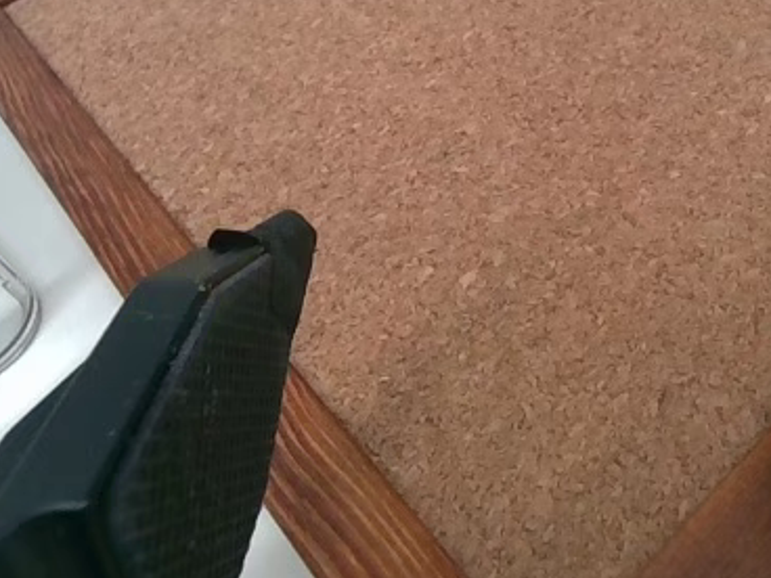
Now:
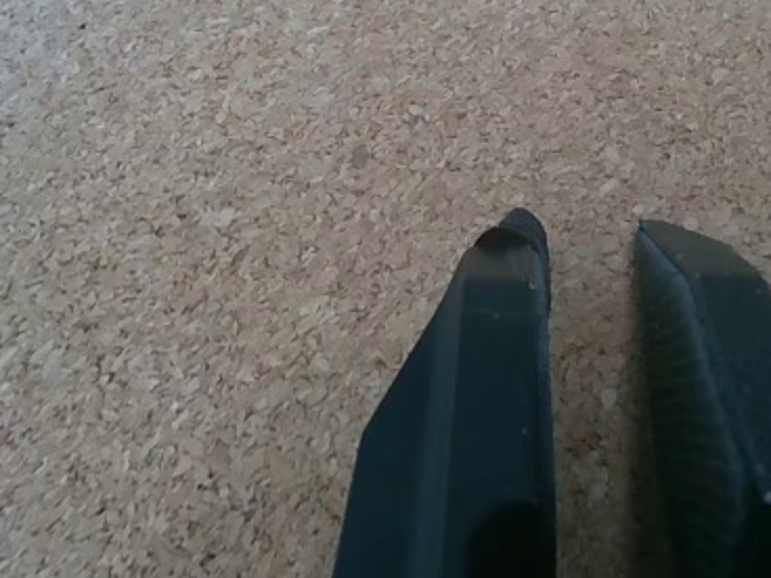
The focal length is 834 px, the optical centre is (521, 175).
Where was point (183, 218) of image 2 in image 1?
out of view
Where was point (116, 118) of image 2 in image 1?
out of view
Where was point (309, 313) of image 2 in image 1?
[618, 41]
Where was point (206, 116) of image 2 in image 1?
out of view
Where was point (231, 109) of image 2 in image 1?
out of view
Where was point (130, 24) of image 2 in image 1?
out of view
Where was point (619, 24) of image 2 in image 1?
out of view
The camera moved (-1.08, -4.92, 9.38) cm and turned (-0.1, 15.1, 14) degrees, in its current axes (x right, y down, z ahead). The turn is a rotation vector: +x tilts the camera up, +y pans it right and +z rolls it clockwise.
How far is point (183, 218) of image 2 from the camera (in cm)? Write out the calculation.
Match in image 1: out of view, so can't triangulate
Depth ≈ 11.9 cm
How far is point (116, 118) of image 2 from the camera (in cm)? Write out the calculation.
Match in image 1: out of view, so can't triangulate
Depth ≈ 13.3 cm
